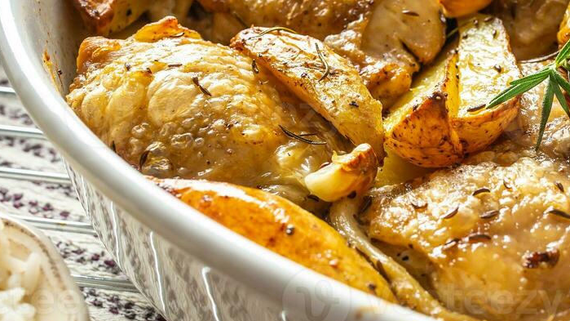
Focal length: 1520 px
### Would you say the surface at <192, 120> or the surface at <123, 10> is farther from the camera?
The surface at <123, 10>

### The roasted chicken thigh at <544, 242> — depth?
Roughly 16.9 inches

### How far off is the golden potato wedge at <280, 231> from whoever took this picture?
Roughly 16.5 inches

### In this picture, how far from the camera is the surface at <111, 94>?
Roughly 18.5 inches

